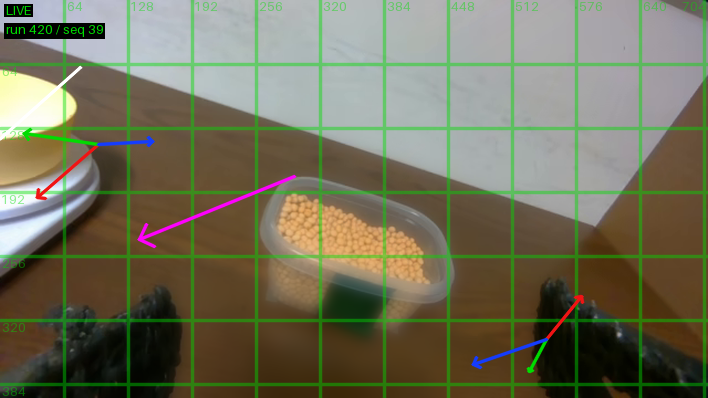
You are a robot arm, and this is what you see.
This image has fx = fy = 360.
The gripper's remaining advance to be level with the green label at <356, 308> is 14.5 cm.
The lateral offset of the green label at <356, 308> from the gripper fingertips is 0.4 cm to the right.
